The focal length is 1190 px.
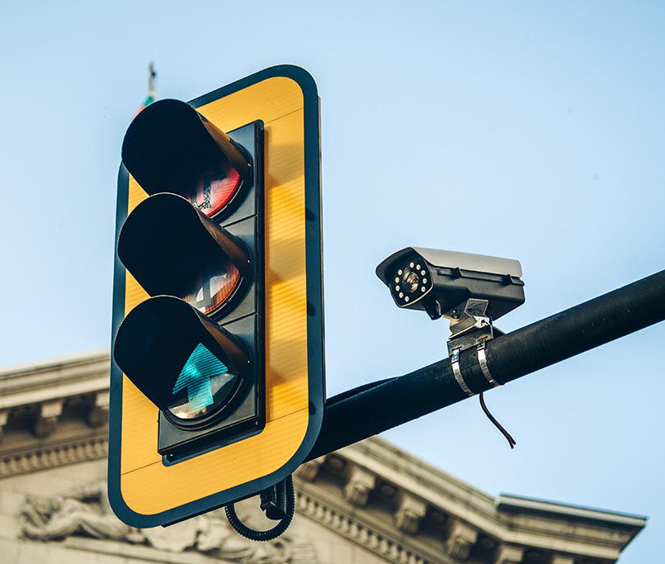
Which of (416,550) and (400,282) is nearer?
(400,282)

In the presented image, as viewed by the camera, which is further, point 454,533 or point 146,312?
point 454,533

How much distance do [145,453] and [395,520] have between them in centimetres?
1542

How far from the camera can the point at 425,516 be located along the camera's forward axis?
19208 millimetres

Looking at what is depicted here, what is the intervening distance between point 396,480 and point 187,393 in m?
15.1

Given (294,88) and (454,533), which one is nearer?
(294,88)

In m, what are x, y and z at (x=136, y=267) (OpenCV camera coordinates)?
(-0.70, -0.05, 4.26)

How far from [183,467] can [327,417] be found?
1.70 ft

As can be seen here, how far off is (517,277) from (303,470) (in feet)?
48.9

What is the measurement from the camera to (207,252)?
413 cm

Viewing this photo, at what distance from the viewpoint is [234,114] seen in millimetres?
4752

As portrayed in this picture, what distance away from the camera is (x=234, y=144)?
4.45m

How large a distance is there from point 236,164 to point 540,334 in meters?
1.29

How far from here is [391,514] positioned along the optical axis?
63.3 feet

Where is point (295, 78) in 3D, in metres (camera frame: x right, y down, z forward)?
(-0.14, -0.79, 4.63)

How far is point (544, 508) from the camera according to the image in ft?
63.1

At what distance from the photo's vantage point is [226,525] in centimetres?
1781

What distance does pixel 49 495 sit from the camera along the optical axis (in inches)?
676

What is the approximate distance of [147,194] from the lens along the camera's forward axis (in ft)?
15.7

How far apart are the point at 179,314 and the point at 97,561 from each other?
1384cm

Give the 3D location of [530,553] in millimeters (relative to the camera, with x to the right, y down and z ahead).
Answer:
(3243, 4436, 19452)
